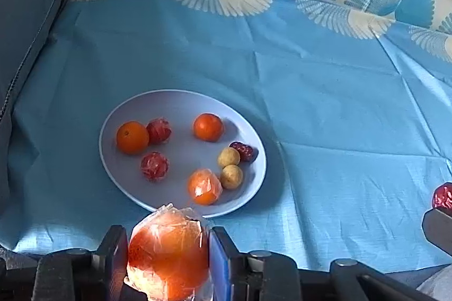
After a quarter turn clockwise of the image, which of the plastic-wrapped orange fruit seen at (168, 248) or the small orange fruit seen at (132, 136) lies closer to the right edge?
Answer:
the small orange fruit
Within the frame, could more equal-width items be lined up side by side to the left of the small orange fruit seen at (132, 136) than to its right?
Answer:
no
If someone denied that the plastic-wrapped orange fruit seen at (168, 248) is farther from the camera than the small orange fruit seen at (132, 136), would they be wrong or right?
Answer:
right
Switching sharp focus from the plastic-wrapped orange fruit seen at (168, 248) to the small orange fruit seen at (132, 136), should the focus distance move nearer or farther?
Answer:
farther
